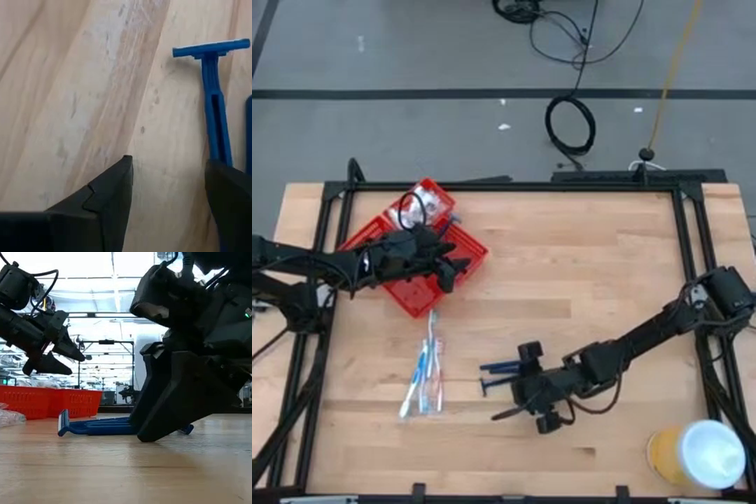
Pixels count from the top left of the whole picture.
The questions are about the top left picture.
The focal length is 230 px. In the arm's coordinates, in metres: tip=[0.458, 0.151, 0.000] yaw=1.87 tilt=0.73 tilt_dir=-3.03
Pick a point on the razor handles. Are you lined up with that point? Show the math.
Razor handles: pixel (222, 151)
Spot straight below the gripper: (167, 164)
Offset right in the image ≈ 0.025 m
Offset up in the image ≈ 0.006 m
Image right, in the arm's axes = (cos(yaw), sin(yaw)) = (cos(1.87), sin(1.87)) = (-0.295, 0.956)
Image up, in the arm's axes = (-sin(yaw), cos(yaw)) = (-0.956, -0.295)
Move = offset right · image right + offset up · image up = 0.025 · (-0.295, 0.956) + 0.006 · (-0.956, -0.295) = (-0.013, 0.022) m
Goal = tip + move = (0.458, 0.151) + (-0.013, 0.022) = (0.445, 0.173) m
Distance to move = √((-0.013)² + 0.022²) = 0.026 m
Lined up (within 0.02 m)? 0.026 ≥ 0.02, so no
